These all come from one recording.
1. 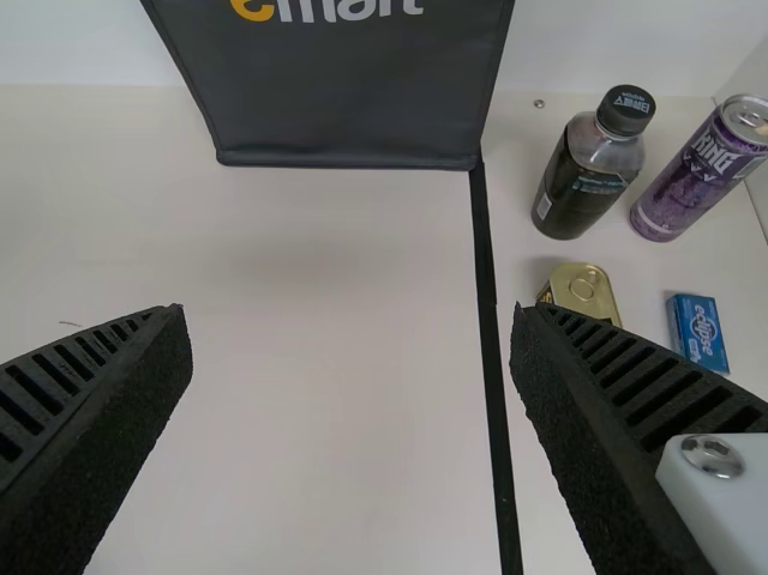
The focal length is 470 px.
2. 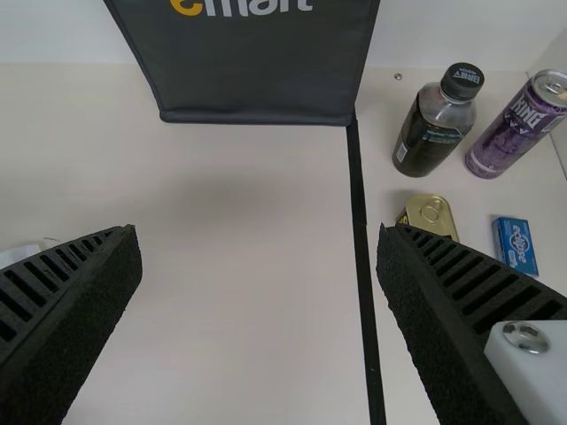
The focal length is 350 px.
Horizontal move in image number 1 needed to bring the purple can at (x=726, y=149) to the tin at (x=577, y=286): left.
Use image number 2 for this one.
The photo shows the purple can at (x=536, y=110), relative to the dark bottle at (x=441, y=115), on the right.
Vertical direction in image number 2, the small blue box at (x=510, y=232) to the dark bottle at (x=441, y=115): up.
